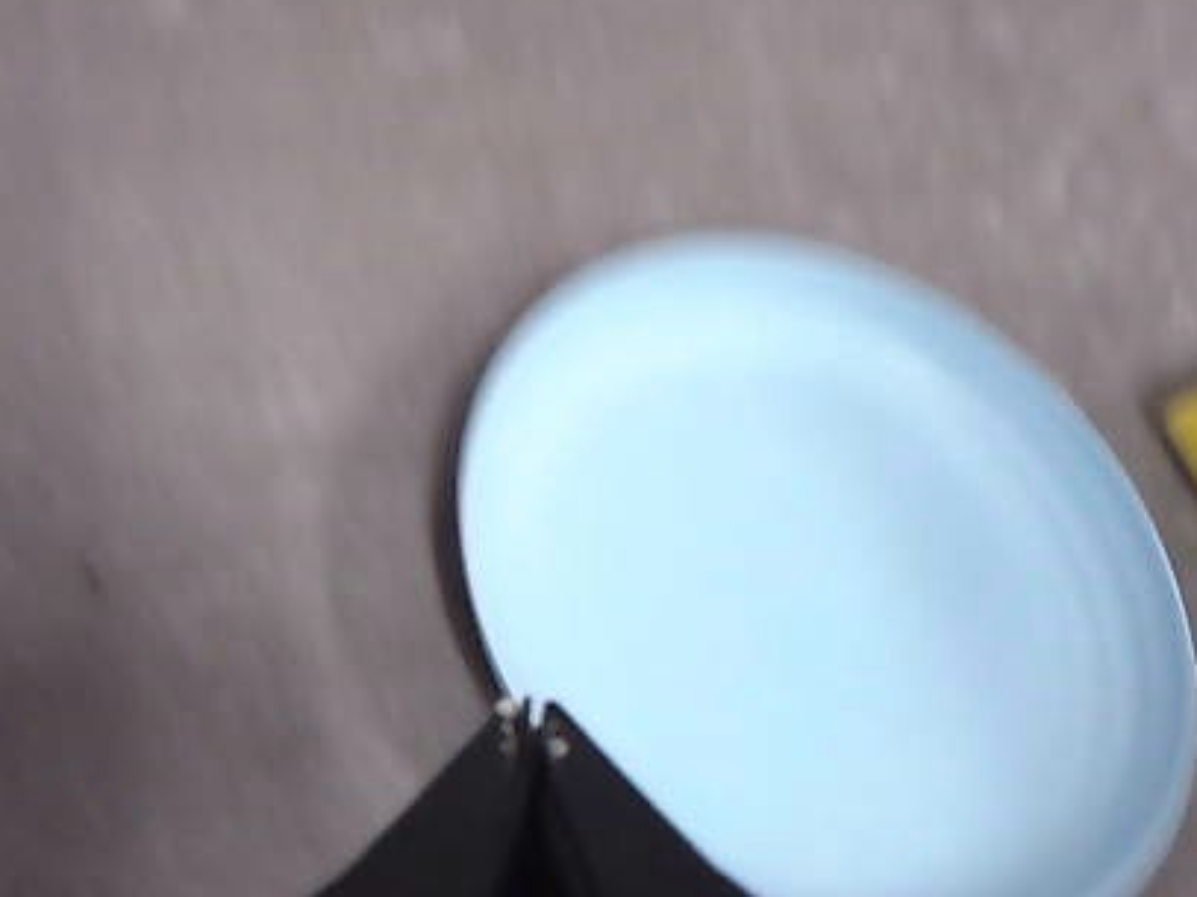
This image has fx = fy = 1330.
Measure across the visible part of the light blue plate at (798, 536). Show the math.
True span ≈ 20.5 cm
Edge pixels: (524, 321), (1163, 855)
Span in pixels = √((1163 − 524)² + (855 − 321)²) = 833 px
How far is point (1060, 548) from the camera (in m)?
0.375
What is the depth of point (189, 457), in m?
0.332
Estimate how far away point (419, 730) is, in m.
0.312
